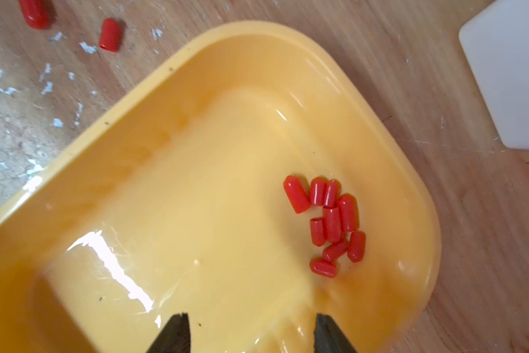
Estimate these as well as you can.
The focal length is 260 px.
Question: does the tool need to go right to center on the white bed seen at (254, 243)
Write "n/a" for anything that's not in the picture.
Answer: n/a

Question: Locate the mustard-yellow storage box and estimate the distance from the camera (mm). Write "n/a" for anything that's not in the picture.
Answer: (174, 196), 181 mm

